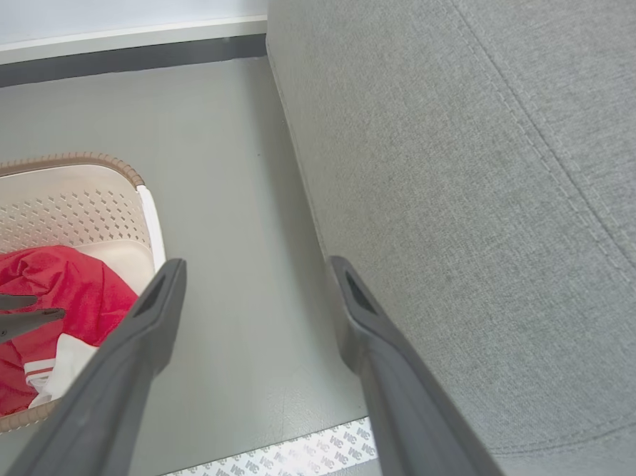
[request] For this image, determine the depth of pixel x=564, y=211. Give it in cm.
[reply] 16.7cm
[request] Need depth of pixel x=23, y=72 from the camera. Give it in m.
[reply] 0.525m
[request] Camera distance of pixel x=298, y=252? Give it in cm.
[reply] 49.1cm
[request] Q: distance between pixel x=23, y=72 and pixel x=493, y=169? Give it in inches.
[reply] 28.4in
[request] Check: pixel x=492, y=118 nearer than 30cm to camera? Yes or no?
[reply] Yes
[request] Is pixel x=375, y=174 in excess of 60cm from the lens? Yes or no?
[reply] No
